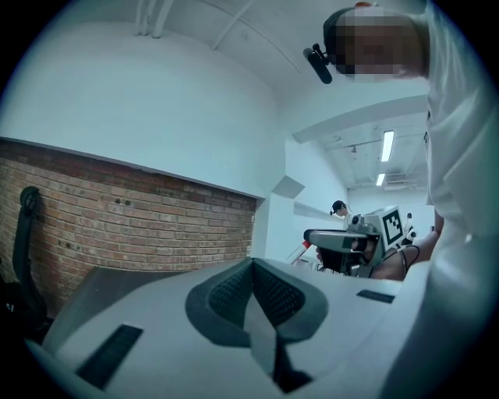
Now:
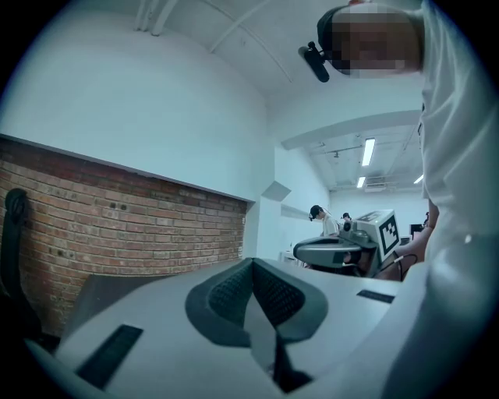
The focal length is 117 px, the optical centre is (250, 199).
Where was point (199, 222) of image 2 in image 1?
[205, 219]
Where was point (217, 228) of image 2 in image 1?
[223, 226]
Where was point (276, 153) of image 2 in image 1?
[287, 146]
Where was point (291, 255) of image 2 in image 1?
[304, 256]
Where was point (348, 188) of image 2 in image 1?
[367, 186]
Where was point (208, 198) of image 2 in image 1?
[214, 194]
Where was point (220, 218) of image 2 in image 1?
[227, 215]
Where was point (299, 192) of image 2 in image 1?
[314, 188]
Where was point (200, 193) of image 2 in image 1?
[206, 189]
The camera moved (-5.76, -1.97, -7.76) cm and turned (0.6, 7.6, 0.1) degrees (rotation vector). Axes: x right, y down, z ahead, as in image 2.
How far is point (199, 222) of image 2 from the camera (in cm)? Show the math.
Same point in image 1: (205, 219)
Lens distortion: small
Without the rotation = (205, 219) rotated by (-0.6, -7.6, -0.1) degrees = (186, 222)
Disparity in x = 186 - 199 = -13 px
Pixels from centre = 186 - 250 = -64 px
Depth = (focal length * move right - pixels from centre * move ahead) / disparity = (117 * (-5.76) - (-64) * (-7.76)) / (-13) = (-673.92 - 496.64) / (-13) = -1170.56 / (-13) = 90.0 cm
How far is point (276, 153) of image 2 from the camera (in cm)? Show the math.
Same point in image 1: (287, 146)
Lens distortion: small
Without the rotation = (287, 146) rotated by (-0.6, -7.6, -0.1) degrees = (270, 149)
Disparity in x = 270 - 276 = -6 px, too small to triangulate
Depth ~ 116.2 cm
